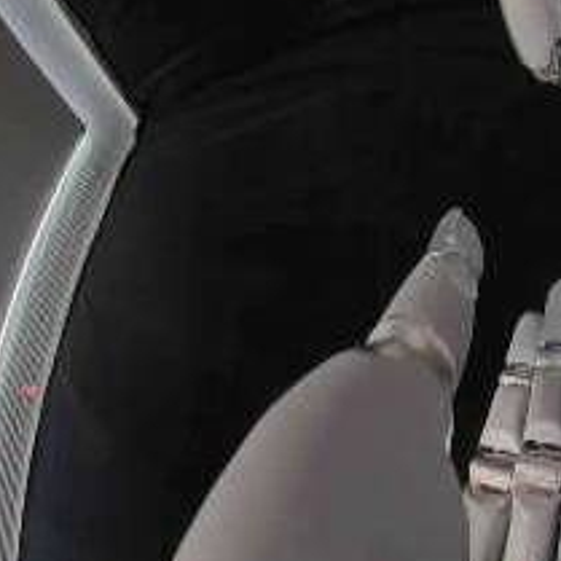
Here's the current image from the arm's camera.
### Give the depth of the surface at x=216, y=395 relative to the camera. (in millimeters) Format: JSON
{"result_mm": 805}

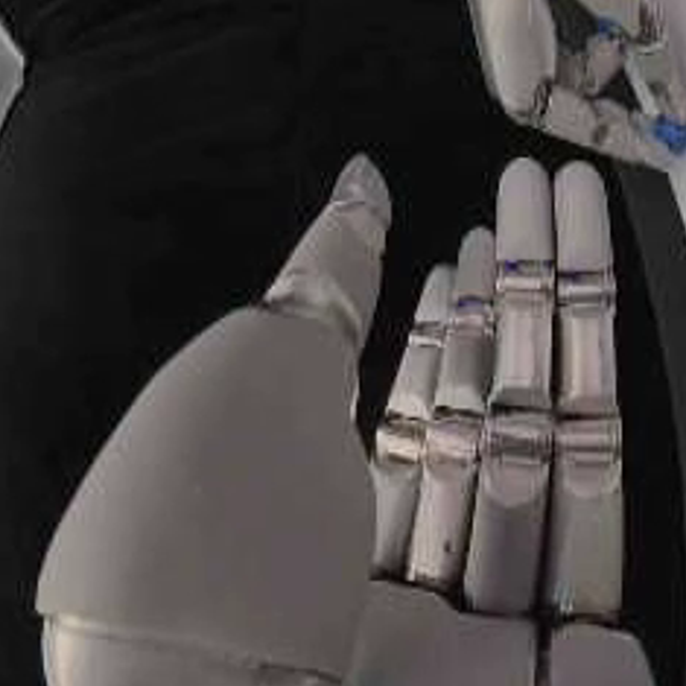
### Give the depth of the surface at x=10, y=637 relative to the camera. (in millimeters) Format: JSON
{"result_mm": 522}

